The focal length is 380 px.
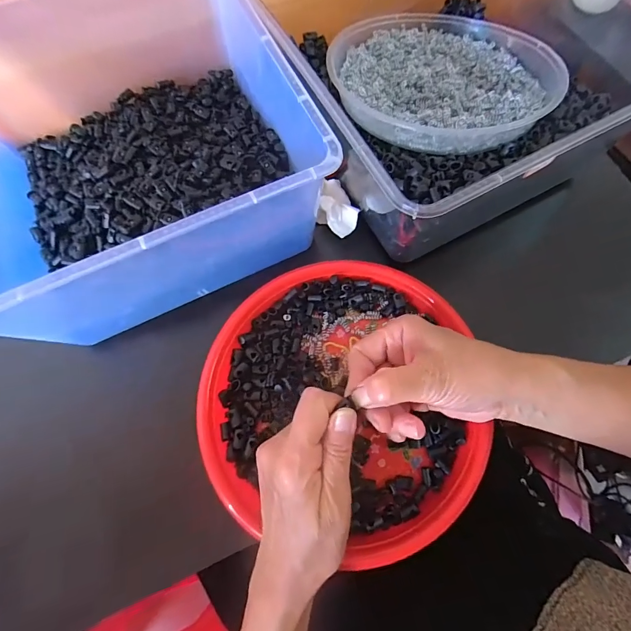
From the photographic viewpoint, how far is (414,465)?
0.326 metres

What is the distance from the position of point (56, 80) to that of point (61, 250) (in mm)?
185

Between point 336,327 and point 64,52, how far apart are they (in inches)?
15.36

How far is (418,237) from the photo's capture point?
0.313 metres

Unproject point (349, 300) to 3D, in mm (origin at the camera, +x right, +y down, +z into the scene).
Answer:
(35, -15, 368)

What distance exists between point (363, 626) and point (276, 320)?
0.377 metres

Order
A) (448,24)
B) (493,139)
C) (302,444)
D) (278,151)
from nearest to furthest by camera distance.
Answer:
(302,444), (493,139), (278,151), (448,24)

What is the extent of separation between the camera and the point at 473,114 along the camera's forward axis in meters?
0.339

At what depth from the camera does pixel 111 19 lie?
1.224ft

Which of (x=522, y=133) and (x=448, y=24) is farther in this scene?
(x=448, y=24)

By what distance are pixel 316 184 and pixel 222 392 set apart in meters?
0.194

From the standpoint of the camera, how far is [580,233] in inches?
14.99

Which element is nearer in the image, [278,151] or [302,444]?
[302,444]

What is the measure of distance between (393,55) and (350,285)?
268mm

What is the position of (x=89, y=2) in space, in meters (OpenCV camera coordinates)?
(-0.214, -0.298, 0.356)

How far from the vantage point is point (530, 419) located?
0.255 meters

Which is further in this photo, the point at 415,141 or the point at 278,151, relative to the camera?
the point at 278,151

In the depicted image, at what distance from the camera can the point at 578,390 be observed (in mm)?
244

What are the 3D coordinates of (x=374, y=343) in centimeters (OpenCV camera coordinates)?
(4.3, 1.9, 27.2)

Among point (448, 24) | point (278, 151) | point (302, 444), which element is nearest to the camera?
point (302, 444)

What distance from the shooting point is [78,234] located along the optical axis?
37.8cm

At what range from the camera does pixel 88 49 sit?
388 mm

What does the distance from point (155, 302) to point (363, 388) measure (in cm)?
22.6
